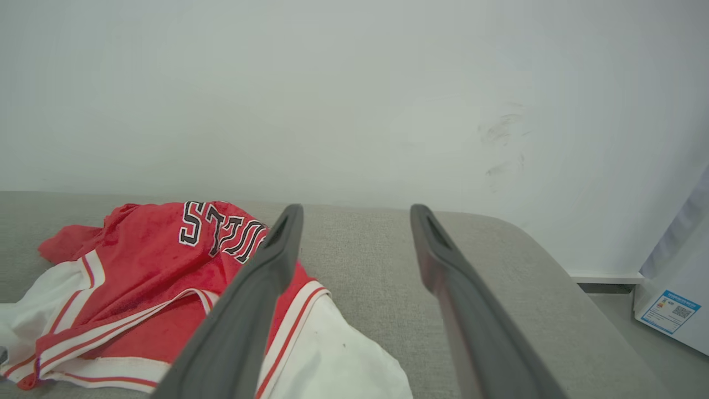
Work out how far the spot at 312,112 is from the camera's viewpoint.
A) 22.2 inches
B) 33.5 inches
A
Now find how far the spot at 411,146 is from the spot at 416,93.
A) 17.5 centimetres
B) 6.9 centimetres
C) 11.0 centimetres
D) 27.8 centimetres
C
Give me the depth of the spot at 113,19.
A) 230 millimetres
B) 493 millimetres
B
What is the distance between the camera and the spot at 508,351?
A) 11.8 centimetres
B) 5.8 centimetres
B
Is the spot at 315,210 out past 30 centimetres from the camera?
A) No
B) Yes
B
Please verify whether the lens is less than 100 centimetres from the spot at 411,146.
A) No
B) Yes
B
